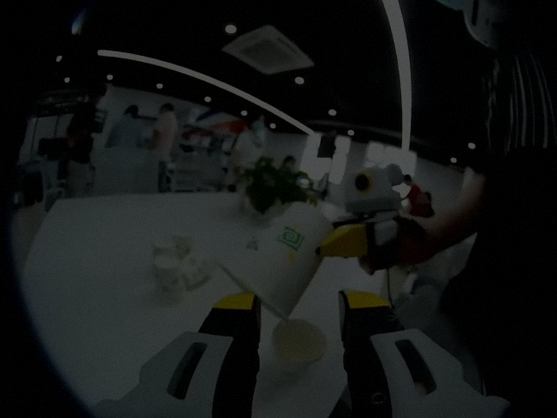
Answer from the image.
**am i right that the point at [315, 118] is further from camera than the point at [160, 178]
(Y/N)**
Y

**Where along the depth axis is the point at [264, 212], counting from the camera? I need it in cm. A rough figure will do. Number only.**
86

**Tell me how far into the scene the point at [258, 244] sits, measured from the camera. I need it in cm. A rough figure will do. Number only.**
13

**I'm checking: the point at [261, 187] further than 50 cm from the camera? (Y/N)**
Y

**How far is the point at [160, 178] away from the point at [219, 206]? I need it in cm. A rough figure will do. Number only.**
173

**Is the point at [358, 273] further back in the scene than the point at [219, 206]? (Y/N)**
N

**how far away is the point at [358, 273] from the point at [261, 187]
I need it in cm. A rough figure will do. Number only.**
54

